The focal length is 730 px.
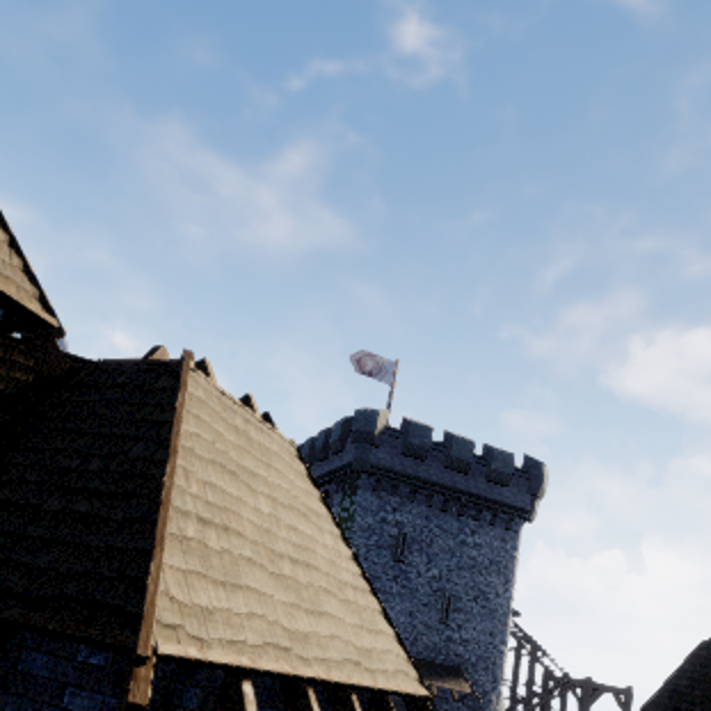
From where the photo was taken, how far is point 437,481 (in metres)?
37.9

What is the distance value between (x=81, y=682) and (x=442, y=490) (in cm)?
3332

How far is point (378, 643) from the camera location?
390 inches

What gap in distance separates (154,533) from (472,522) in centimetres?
3426

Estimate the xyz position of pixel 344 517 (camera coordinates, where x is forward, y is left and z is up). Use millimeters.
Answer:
(37137, 650, -8505)

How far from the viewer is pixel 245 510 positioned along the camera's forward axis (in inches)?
315

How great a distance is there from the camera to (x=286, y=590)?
792cm

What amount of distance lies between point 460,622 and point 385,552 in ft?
17.8

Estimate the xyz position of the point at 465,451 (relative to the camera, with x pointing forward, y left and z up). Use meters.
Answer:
(38.54, -5.72, -5.23)

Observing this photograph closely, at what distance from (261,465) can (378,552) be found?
28011mm

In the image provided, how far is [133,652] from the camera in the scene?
4998 mm

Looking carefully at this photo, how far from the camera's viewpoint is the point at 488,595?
37.6 metres

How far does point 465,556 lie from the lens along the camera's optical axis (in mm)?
37771

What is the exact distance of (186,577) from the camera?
20.0 ft

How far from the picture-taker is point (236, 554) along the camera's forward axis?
724cm

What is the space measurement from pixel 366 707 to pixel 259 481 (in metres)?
3.42

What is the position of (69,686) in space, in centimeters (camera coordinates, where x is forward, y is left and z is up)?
(569, 234, -272)

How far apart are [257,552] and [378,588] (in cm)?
2936
